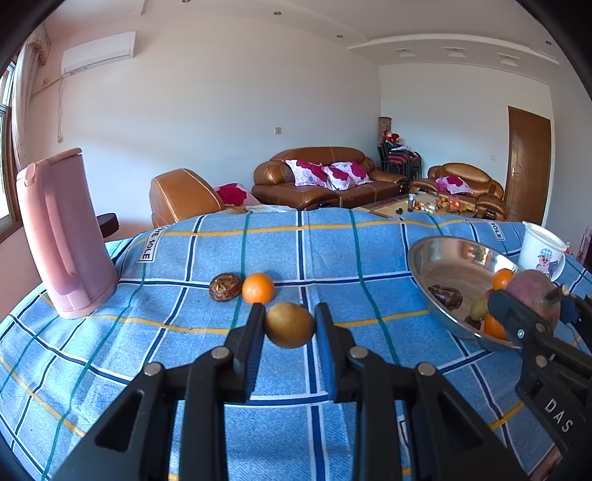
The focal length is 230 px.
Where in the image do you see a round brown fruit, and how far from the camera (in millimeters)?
[289, 325], 105 millimeters

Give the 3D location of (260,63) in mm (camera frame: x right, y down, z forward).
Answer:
(-354, -2339, 2044)

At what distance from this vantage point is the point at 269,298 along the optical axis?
0.247 m

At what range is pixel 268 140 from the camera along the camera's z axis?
8.313 ft

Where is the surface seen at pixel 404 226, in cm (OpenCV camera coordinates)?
(17.3, -3.9, 30.6)

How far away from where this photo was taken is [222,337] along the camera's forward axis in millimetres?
210

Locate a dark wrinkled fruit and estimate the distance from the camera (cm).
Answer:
[223,287], 25.7 cm

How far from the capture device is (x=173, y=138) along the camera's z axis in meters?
1.861

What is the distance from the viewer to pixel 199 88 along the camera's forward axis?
1793 millimetres

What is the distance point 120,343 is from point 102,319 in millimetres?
65

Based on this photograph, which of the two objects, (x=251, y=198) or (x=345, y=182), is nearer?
(x=251, y=198)

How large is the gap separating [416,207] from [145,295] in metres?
1.901

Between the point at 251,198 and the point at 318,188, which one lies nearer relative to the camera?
the point at 251,198

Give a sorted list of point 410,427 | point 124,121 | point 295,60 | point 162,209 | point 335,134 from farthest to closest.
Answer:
point 335,134 > point 295,60 > point 124,121 > point 162,209 > point 410,427

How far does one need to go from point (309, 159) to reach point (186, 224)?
8.587 feet

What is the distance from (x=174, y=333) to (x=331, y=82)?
12.495 feet

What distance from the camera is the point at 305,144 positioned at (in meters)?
2.869

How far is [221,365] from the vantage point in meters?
0.071

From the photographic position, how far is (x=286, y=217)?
32.8 centimetres
